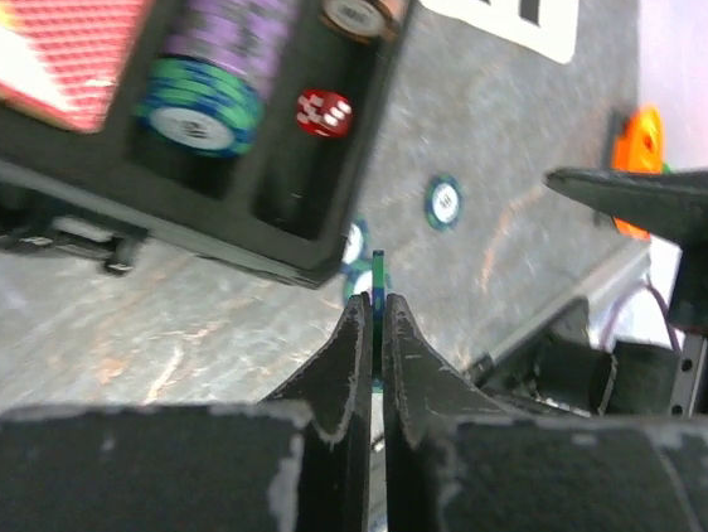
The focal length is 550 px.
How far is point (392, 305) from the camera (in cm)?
13.1
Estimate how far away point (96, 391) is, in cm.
24.1
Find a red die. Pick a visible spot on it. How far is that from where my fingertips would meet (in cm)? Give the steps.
Where the fingertips would meet: at (379, 308), depth ≈ 14.9 cm
Red die: at (324, 109), depth ≈ 24.4 cm
Forward = object depth - fingertip depth = 24.4 - 14.9 = 9.5 cm
Right of the fingertips ≈ -2.6 cm
Down from the fingertips ≈ -7.7 cm
Straight-line distance = sqrt(forward^2 + right^2 + down^2) = sqrt(9.5^2 + (-2.6)^2 + (-7.7)^2) = 12.5 cm
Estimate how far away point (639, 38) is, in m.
0.626
